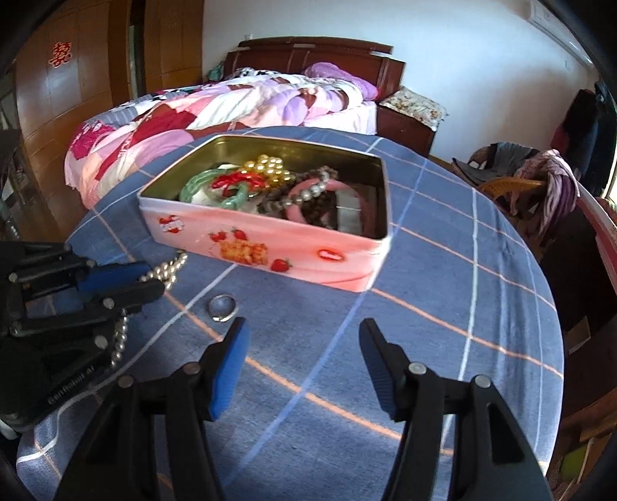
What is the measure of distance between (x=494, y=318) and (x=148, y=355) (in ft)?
0.845

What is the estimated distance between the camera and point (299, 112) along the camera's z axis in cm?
77.4

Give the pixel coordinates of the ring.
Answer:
(222, 307)

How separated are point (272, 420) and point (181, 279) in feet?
0.378

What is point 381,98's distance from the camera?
1.546 meters

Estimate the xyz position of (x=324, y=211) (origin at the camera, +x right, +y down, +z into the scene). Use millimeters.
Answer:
(19, -42, 190)

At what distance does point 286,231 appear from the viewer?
0.138m

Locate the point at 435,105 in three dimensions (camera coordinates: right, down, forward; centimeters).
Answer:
(112.6, -132.1, 141.3)

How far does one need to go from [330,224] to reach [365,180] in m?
0.103

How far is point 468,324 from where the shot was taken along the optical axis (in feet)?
0.473

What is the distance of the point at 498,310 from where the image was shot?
0.492 ft

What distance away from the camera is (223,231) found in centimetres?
15.0

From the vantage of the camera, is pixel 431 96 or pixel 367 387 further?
pixel 431 96

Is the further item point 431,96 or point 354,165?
point 431,96

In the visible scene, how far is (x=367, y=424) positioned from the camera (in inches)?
3.96

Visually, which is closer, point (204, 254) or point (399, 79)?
point (204, 254)

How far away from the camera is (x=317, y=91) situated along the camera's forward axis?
0.940 m

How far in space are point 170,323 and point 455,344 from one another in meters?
0.194
